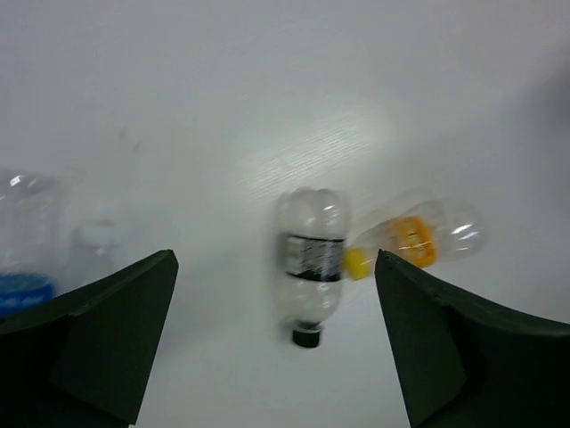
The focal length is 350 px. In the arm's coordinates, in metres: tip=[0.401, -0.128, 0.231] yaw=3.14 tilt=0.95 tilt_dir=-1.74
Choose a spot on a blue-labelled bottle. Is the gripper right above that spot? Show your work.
Blue-labelled bottle: pixel (26, 245)
Going straight down, the gripper lands at: (235, 245)
Offset right in the picture ≈ -0.188 m
Offset up in the picture ≈ 0.003 m
Picture right, in the arm's axes = (cos(yaw), sin(yaw)) = (cos(3.14), sin(3.14)) = (-1.000, 0.002)
Picture up, in the arm's axes = (-sin(yaw), cos(yaw)) = (-0.002, -1.000)
Move = offset right × picture right + offset up × picture up = -0.188 × (-1.000, 0.002) + 0.003 × (-0.002, -1.000) = (0.188, -0.003) m
Goal = tip + move = (0.401, -0.128) + (0.188, -0.003) = (0.589, -0.131) m
Distance to move = √(0.188² + (-0.003)²) = 0.188 m
Lined up (within 0.02 m)? 0.188 ≥ 0.02, so no
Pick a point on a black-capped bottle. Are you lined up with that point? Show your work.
Black-capped bottle: pixel (309, 262)
Going straight down, the gripper lands at: (235, 245)
Offset right in the picture ≈ 0.064 m
Offset up in the picture ≈ -0.015 m
Picture right, in the arm's axes = (cos(yaw), sin(yaw)) = (cos(3.14), sin(3.14)) = (-1.000, 0.002)
Picture up, in the arm's axes = (-sin(yaw), cos(yaw)) = (-0.002, -1.000)
Move = offset right × picture right + offset up × picture up = 0.064 × (-1.000, 0.002) + (-0.015) × (-0.002, -1.000) = (-0.064, 0.015) m
Goal = tip + move = (0.401, -0.128) + (-0.064, 0.015) = (0.337, -0.113) m
Distance to move = √((-0.064)² + 0.015²) = 0.066 m
Lined up (within 0.02 m)? 0.066 ≥ 0.02, so no
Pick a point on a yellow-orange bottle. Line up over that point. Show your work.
Yellow-orange bottle: pixel (419, 235)
Going straight down, the gripper lands at: (235, 245)
Offset right in the picture ≈ 0.179 m
Offset up in the picture ≈ 0.008 m
Picture right, in the arm's axes = (cos(yaw), sin(yaw)) = (cos(3.14), sin(3.14)) = (-1.000, 0.002)
Picture up, in the arm's axes = (-sin(yaw), cos(yaw)) = (-0.002, -1.000)
Move = offset right × picture right + offset up × picture up = 0.179 × (-1.000, 0.002) + 0.008 × (-0.002, -1.000) = (-0.179, -0.008) m
Goal = tip + move = (0.401, -0.128) + (-0.179, -0.008) = (0.222, -0.136) m
Distance to move = √((-0.179)² + (-0.008)²) = 0.179 m
Lined up to begin with (within 0.02 m)? 0.179 ≥ 0.02, so no
